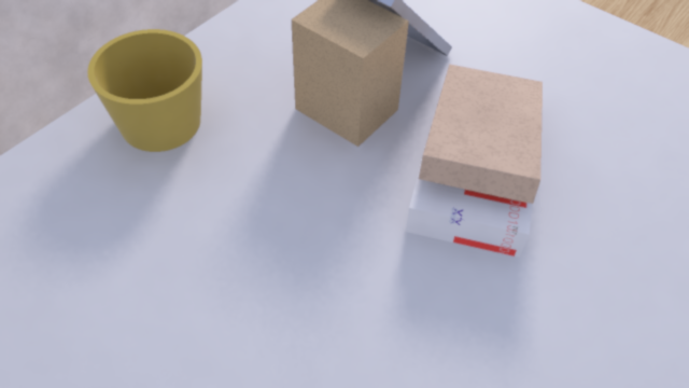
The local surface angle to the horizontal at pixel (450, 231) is 90 degrees.
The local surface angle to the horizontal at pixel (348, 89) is 90 degrees.
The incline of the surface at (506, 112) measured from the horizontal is 16 degrees.
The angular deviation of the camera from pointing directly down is 38 degrees.
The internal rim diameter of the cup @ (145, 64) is 7.7 centimetres.
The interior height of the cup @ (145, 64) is 6.1 centimetres.
